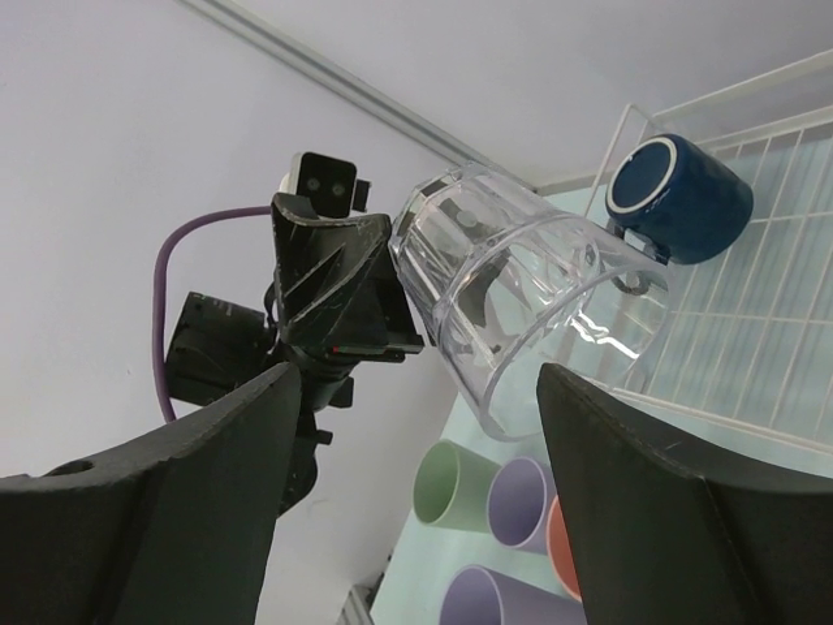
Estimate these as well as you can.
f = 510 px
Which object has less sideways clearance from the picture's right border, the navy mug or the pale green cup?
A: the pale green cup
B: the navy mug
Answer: B
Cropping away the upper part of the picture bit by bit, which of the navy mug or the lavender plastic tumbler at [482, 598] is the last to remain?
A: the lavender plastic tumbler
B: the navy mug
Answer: A
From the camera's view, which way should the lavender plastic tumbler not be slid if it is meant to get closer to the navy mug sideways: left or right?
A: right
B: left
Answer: B
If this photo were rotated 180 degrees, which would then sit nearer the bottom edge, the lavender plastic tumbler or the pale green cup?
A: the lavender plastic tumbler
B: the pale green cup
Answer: B
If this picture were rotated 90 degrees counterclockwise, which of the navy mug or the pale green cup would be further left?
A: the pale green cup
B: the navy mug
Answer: B
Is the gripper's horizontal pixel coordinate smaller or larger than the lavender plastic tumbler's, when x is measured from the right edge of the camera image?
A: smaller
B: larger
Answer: B
